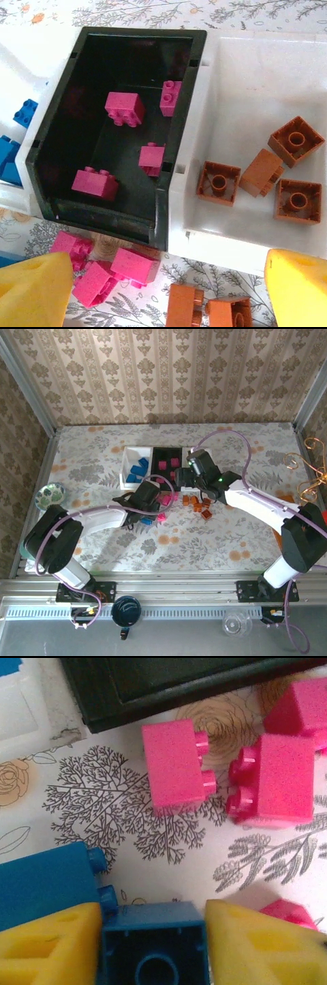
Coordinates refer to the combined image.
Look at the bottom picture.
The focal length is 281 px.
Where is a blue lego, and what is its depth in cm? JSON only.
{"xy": [156, 949], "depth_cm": 8.7}
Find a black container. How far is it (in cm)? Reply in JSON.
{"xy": [152, 697], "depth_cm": 10.4}
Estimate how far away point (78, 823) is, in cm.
13.2
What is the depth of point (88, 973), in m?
0.08
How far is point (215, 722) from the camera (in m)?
0.14
